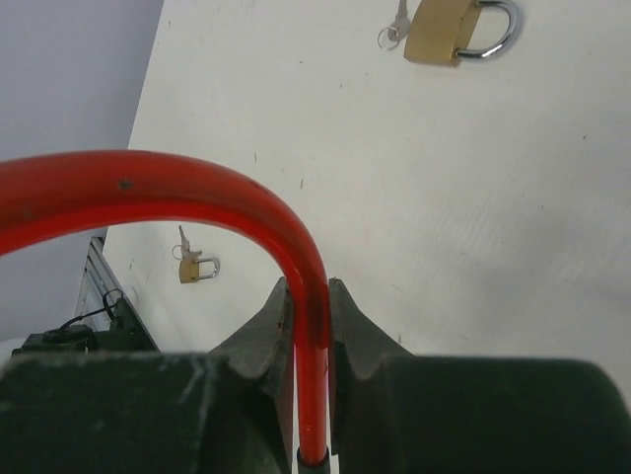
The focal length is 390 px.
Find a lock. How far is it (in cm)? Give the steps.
Position in the image: (444, 24)
Endpoints: (408, 33), (517, 33)
Size in pixels = 517 − 408 = 109 px
Real size ≈ 7.1 cm
Depth = focal length × real size ÷ size in pixels = 390 × 7.1 ÷ 109 = 25.4 cm
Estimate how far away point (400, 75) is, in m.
0.294
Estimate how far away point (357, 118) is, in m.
0.320
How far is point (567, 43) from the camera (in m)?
0.218
